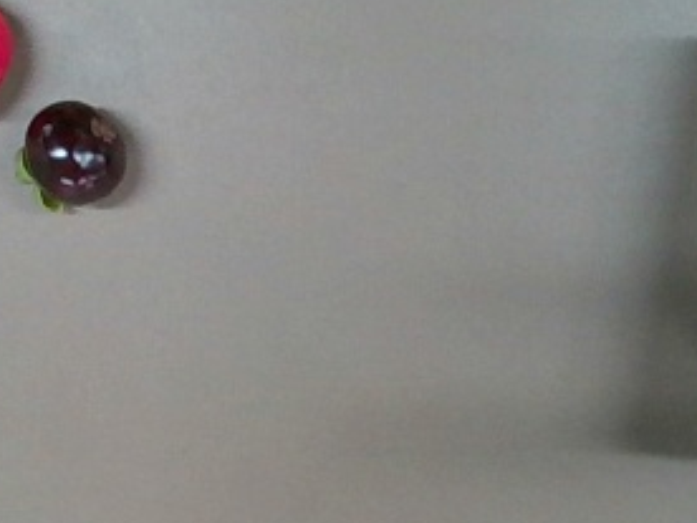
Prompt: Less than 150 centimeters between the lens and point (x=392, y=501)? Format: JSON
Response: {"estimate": true}

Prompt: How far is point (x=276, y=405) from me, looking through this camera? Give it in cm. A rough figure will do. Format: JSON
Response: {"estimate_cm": 62}

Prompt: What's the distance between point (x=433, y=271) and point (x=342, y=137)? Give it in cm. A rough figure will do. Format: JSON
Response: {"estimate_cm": 10}

